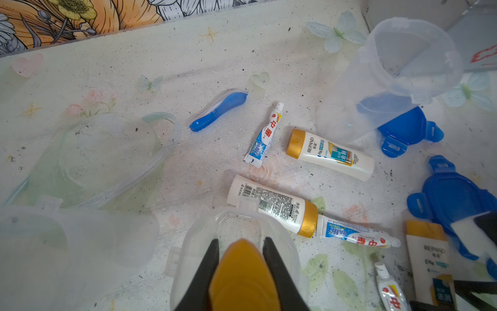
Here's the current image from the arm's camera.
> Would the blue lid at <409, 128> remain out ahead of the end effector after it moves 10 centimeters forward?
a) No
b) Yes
b) Yes
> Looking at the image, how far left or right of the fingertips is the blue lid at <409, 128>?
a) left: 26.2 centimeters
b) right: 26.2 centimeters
b) right: 26.2 centimeters
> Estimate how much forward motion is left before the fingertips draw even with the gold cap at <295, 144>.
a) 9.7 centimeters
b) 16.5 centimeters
b) 16.5 centimeters
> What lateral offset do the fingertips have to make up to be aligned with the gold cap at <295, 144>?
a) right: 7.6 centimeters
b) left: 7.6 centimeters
a) right: 7.6 centimeters
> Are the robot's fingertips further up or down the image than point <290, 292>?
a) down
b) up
b) up
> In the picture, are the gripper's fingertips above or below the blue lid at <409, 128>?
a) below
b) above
a) below
